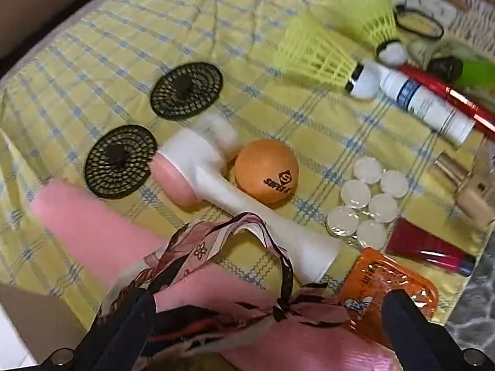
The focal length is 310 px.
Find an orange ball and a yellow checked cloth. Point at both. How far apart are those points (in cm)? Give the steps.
Orange ball: at (266, 174), depth ≈ 17.2 cm
Yellow checked cloth: at (77, 95), depth ≈ 26.4 cm
Offset across the image ≈ 21.7 cm
Depth offset = 26.4 - 17.2 = 9.2 cm
Distance = √(offset across the image² + depth offset²) = √(21.7² + 9.2²) = 23.6 cm
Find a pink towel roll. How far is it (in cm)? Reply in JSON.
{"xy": [103, 231], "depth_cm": 17.8}
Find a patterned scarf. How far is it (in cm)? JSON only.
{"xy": [194, 257], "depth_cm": 16.6}
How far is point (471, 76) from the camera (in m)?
0.221
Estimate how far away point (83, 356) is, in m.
0.066
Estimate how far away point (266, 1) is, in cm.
29.5
